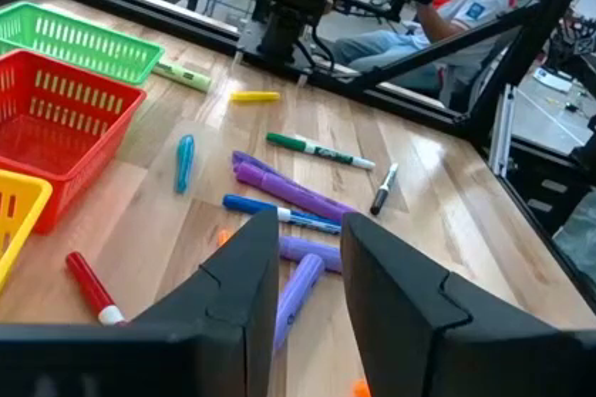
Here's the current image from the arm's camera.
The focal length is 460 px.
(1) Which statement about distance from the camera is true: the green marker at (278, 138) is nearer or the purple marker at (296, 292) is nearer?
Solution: The purple marker is nearer.
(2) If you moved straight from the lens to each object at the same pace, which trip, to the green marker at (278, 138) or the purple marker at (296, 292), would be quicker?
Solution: The purple marker.
